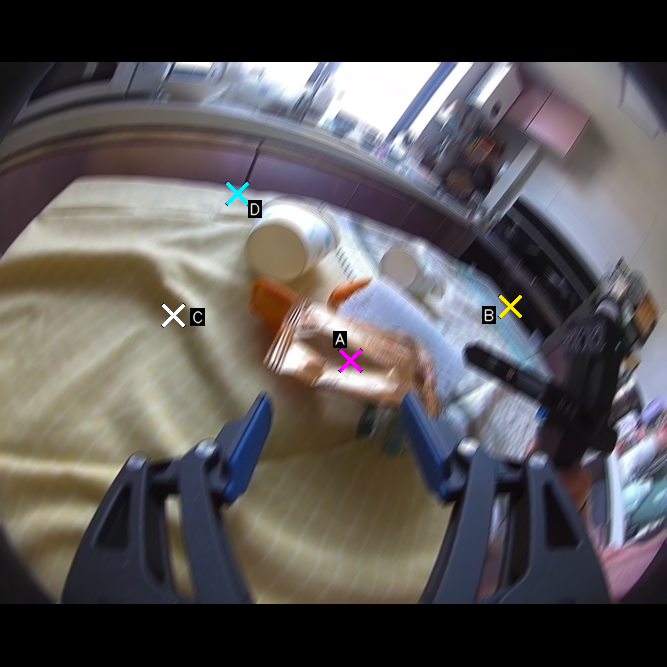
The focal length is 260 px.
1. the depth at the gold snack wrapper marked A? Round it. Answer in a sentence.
The estimated depth of the gold snack wrapper marked A from the camera is 6 inches.
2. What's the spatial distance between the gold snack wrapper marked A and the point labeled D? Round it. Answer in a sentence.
Between the gold snack wrapper marked A and the point labeled D, the distance is 10 inches.
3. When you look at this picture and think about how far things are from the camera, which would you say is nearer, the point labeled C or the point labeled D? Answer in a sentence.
Out of the point labeled C and the point labeled D, closest to the camera is the point labeled C.
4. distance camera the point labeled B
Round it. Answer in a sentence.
Looking through the camera, the point labeled B is about 51 inches away.
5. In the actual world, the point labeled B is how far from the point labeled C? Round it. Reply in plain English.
Straight-line distance, the point labeled B to the point labeled C: 64 inches.
